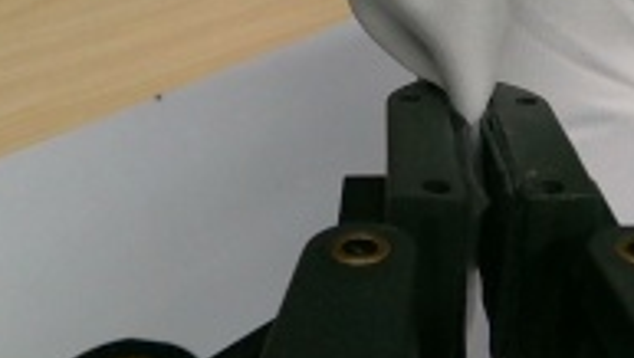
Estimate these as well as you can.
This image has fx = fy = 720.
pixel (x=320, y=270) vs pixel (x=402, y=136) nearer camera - pixel (x=320, y=270)
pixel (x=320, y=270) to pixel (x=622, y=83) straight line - 0.094 m
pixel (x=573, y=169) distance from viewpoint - 0.084 m
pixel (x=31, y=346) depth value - 0.216 m
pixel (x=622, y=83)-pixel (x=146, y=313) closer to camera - pixel (x=622, y=83)
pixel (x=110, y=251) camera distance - 0.232 m
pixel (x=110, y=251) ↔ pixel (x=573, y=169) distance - 0.177 m
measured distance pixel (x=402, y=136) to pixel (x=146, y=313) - 0.148 m
